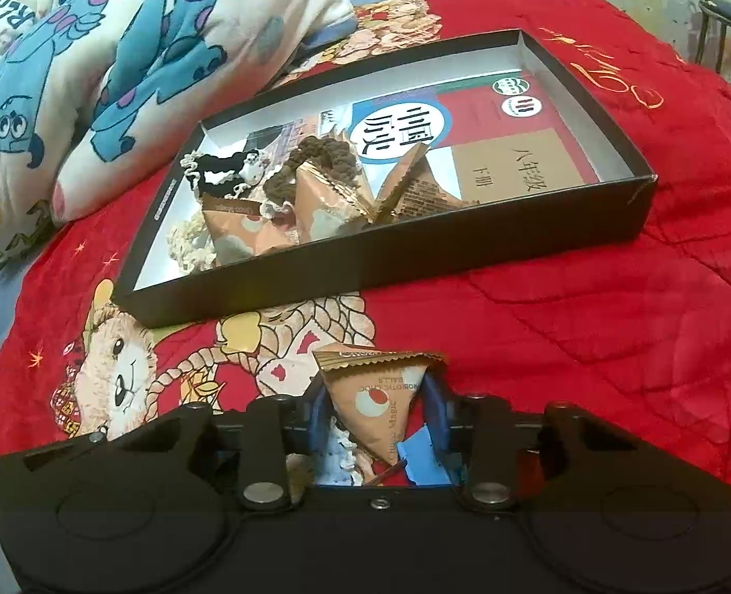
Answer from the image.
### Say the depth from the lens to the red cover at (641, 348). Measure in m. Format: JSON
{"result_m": 0.136}

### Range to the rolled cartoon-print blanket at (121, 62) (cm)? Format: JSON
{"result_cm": 31.7}

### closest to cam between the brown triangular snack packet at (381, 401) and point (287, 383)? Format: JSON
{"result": "brown triangular snack packet at (381, 401)"}

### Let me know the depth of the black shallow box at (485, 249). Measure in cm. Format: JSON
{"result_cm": 17.6}

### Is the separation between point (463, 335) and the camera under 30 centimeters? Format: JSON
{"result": true}

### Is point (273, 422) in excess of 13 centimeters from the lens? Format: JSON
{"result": false}

